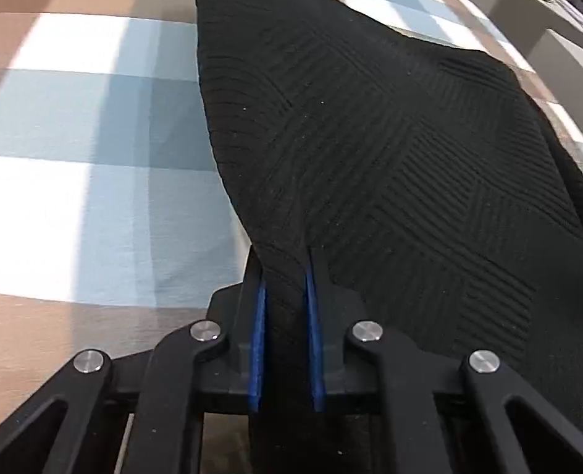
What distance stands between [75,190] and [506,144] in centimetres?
31.4

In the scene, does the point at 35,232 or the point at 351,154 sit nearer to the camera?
the point at 35,232

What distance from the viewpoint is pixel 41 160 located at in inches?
5.97

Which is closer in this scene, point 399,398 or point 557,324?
point 399,398

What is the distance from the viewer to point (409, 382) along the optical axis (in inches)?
2.74

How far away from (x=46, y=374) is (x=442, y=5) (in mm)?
681

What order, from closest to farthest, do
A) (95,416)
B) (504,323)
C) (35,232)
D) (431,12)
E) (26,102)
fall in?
(95,416) < (35,232) < (26,102) < (504,323) < (431,12)

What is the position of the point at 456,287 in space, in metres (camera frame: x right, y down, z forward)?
(0.089, 0.030, 0.194)

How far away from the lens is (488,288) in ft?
0.66

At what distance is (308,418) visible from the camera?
11.2cm

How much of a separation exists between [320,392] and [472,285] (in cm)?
15.7

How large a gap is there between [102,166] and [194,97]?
0.07 m

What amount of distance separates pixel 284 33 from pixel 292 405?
0.599 feet

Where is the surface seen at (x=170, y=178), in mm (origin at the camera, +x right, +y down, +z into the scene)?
(-58, -26, 174)

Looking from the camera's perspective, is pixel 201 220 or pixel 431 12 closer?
pixel 201 220

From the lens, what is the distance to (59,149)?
158 millimetres

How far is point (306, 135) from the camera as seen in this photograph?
6.69 inches

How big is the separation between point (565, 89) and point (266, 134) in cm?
66.2

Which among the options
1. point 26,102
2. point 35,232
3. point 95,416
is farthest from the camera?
point 26,102

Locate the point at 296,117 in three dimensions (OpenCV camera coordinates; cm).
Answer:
(0.2, -5.5, 16.9)

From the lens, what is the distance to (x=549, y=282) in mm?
223

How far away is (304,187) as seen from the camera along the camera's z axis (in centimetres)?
16.2

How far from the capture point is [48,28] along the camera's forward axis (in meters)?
0.19
